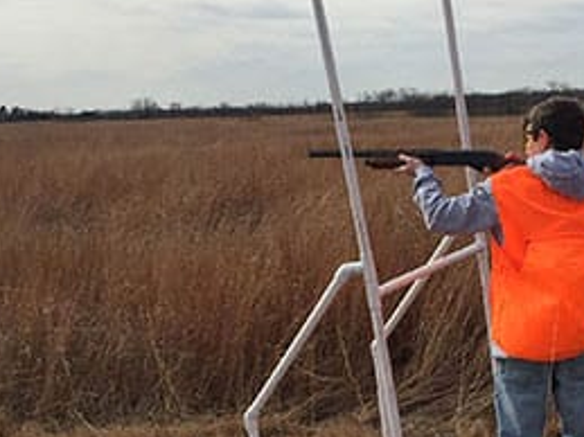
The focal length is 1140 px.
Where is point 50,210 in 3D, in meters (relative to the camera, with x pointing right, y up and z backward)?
(-2.80, 0.09, -13.19)

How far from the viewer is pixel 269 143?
25.8 m

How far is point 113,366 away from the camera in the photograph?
6.30 meters

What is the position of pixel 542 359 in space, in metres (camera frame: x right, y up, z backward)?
(0.81, -0.46, -3.66)

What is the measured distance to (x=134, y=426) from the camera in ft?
19.0

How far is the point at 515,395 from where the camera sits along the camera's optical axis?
375 cm

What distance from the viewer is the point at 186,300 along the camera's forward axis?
6528 mm

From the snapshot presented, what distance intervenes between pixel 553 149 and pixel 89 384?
3404 millimetres

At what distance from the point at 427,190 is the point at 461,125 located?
824mm

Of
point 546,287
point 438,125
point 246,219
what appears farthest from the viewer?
point 438,125

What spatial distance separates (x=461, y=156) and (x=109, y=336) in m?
3.25

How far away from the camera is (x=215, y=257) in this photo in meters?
7.04

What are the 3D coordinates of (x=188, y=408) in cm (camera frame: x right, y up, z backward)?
(-56, -103, -613)

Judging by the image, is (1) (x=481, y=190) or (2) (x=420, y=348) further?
(2) (x=420, y=348)

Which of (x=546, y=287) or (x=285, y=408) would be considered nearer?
(x=546, y=287)

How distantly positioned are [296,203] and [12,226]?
98.0 inches

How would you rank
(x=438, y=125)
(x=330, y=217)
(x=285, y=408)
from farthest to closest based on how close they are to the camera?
(x=438, y=125) > (x=330, y=217) > (x=285, y=408)

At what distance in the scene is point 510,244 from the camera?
12.0 ft

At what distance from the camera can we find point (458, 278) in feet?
21.1

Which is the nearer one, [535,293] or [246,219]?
[535,293]

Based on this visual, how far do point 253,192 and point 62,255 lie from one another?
17.2ft

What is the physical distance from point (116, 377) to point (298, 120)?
164 ft

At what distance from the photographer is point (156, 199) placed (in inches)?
487
